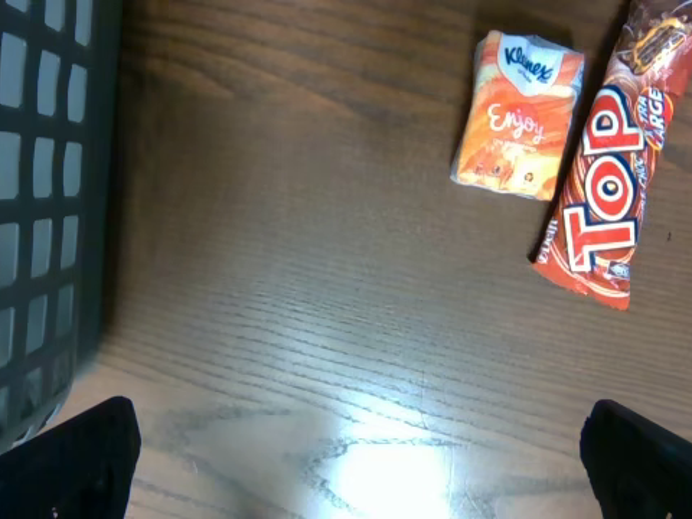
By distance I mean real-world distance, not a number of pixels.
A straight line from point (672, 493) to point (394, 405) would be 22 centimeters long.
Point (394, 405) sits 29 centimeters from the camera.
From the camera, point (297, 183) is more distant than point (55, 101) by 6 centimeters.
The distance separating point (418, 304) and point (444, 56) is roughly 14 centimeters.
Point (672, 493) has a depth from the camera of 7 centimeters.
